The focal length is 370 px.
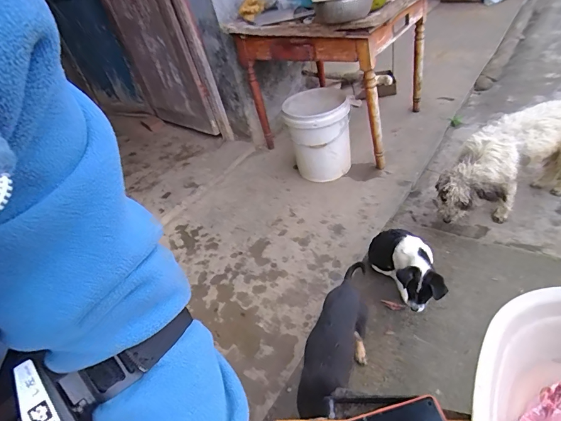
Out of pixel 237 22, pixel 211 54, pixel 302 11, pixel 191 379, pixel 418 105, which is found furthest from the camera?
pixel 418 105

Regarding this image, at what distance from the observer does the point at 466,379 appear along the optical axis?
3.253 ft

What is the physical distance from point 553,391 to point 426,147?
1730 millimetres

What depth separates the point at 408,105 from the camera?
7.616ft

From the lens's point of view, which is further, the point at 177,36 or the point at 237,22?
the point at 177,36

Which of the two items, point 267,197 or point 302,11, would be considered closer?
point 302,11

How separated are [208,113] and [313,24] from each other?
3.238ft

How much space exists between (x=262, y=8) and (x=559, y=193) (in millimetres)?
1599

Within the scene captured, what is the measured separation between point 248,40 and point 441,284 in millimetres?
1487

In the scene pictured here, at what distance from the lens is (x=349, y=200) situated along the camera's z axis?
5.651 ft

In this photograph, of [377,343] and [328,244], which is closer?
[377,343]

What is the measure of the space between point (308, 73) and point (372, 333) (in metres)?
1.921

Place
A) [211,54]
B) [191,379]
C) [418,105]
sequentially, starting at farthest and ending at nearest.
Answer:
[418,105]
[211,54]
[191,379]

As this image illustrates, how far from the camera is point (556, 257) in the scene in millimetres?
1280

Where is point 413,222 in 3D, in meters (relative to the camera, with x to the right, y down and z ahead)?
(0.582, 0.054, 1.564)

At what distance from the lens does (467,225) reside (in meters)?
1.503

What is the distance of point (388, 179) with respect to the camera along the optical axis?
1.776 metres

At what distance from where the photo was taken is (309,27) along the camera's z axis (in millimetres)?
1492

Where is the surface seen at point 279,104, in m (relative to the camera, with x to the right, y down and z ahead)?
(-0.004, -0.650, 2.249)

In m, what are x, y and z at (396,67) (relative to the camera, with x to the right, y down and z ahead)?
(0.746, -0.920, 2.315)

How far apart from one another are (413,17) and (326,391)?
176.3cm

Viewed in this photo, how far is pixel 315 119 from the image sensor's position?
1.619 m

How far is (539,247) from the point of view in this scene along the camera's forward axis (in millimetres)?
1303
